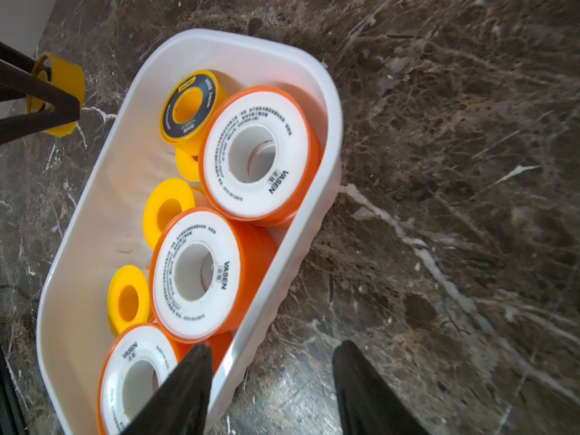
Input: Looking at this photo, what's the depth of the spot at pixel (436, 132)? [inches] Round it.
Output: Somewhere near 6 inches.
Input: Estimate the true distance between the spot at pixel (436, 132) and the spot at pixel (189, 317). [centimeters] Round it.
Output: 18 centimeters or so.
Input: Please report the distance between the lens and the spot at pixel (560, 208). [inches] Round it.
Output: About 5 inches.
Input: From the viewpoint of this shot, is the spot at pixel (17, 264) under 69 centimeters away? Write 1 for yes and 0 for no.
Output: 1
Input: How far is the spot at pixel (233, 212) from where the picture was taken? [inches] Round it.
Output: 5 inches, roughly.
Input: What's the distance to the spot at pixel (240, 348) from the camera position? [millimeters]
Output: Approximately 107 millimeters.
